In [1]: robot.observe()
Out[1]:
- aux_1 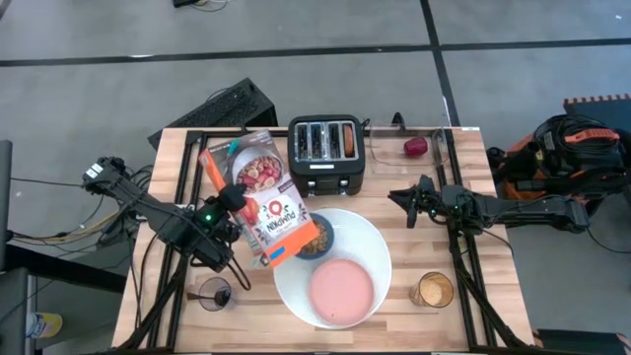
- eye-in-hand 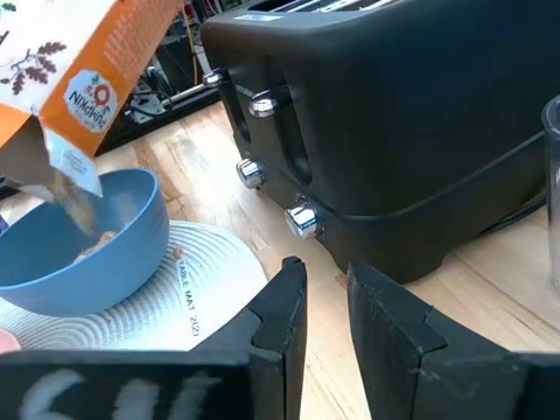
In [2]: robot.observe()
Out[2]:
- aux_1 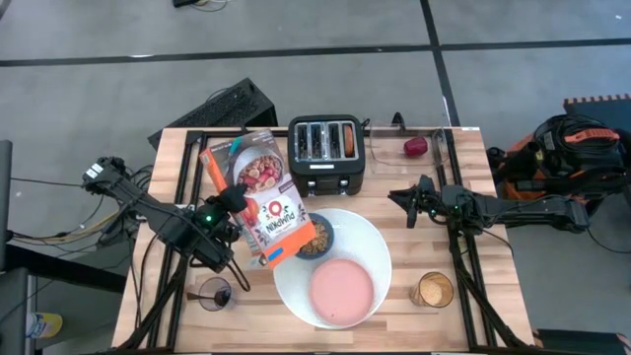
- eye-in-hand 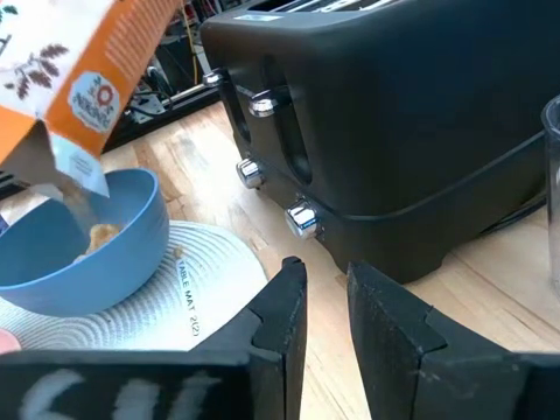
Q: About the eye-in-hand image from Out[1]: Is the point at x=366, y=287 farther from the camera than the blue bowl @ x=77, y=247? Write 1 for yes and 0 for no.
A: 0
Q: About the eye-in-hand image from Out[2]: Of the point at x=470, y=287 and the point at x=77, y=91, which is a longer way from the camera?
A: the point at x=77, y=91
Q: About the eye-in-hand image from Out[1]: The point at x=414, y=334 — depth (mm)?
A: 64 millimetres
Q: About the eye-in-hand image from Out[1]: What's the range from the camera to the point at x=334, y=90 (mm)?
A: 189 millimetres
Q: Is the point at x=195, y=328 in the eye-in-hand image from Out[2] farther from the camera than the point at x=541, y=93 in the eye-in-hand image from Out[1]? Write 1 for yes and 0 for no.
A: 1
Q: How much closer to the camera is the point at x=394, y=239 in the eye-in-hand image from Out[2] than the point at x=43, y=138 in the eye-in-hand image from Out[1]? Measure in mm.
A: 46 millimetres
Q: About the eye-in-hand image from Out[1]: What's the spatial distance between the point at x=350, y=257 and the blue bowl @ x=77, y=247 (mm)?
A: 273 millimetres
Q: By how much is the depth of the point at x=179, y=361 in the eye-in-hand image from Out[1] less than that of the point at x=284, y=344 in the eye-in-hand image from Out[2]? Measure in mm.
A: 26 millimetres
